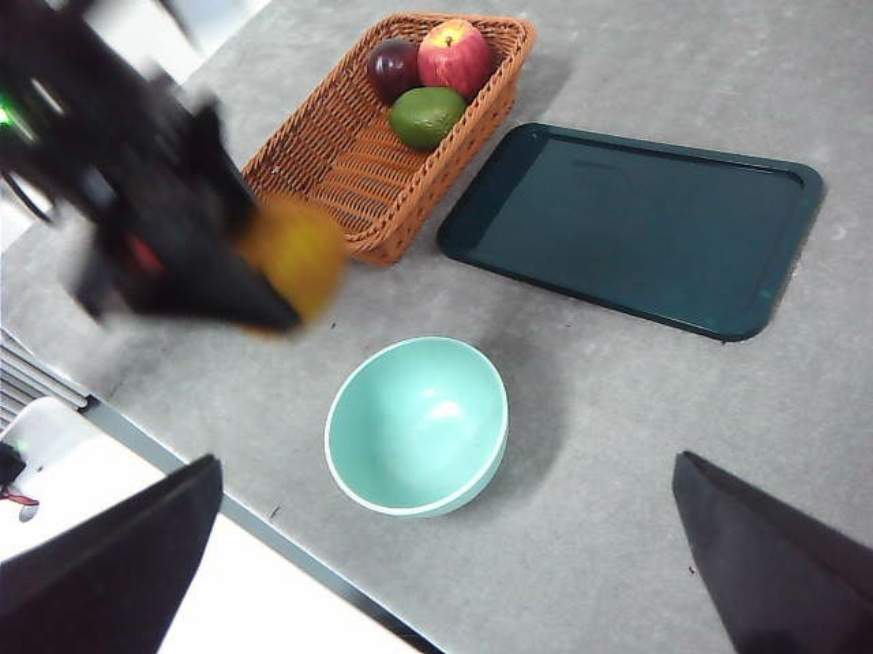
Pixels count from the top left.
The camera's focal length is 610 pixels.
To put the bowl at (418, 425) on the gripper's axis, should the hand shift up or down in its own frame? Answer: It's down.
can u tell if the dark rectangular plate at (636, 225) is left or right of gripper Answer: Right!
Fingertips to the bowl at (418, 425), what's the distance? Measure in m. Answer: About 0.320 m from the bowl at (418, 425).
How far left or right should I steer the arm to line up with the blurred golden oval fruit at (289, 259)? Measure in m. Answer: It's 0.069 m to the left.
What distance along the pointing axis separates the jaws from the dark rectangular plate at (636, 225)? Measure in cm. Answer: It's 37.0 cm.
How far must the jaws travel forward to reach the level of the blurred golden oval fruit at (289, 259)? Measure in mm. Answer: Approx. 155 mm.
